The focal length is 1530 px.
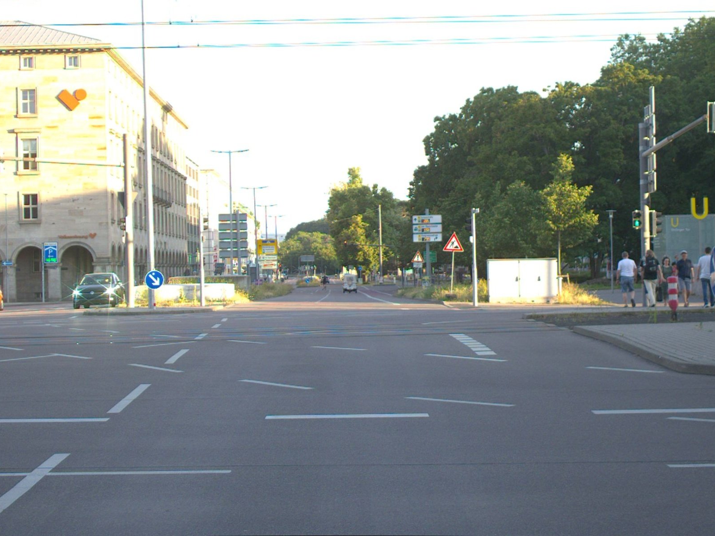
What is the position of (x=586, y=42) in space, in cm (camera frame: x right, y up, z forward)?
(450, 439, 3006)

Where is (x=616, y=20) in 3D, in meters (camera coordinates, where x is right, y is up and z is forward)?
(4.63, 4.41, 27.48)

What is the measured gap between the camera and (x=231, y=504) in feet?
30.7

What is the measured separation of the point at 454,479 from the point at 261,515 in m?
1.63

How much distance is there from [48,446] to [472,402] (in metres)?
4.69

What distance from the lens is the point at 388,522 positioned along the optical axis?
8659 millimetres

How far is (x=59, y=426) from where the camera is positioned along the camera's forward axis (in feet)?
44.5

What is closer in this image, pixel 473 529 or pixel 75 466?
pixel 473 529

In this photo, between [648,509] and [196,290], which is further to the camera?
[196,290]

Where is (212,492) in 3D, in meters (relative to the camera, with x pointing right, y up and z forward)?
(-0.90, -1.39, 9.53)

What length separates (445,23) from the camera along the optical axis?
27.3 m

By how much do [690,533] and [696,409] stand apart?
5.99 metres

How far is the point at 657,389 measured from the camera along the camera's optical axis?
52.5ft

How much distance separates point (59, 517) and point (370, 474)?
239cm

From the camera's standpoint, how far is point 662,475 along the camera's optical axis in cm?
1026

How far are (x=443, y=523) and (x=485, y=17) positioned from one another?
1956 cm

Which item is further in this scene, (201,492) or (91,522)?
(201,492)

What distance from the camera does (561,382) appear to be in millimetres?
16868

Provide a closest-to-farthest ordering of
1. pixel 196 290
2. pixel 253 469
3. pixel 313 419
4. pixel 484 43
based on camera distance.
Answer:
pixel 253 469 < pixel 313 419 < pixel 484 43 < pixel 196 290

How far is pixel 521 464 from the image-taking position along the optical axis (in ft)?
35.3

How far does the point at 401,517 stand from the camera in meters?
8.86

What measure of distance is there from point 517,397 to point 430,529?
7012 mm

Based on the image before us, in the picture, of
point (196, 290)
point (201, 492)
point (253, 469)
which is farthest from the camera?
point (196, 290)
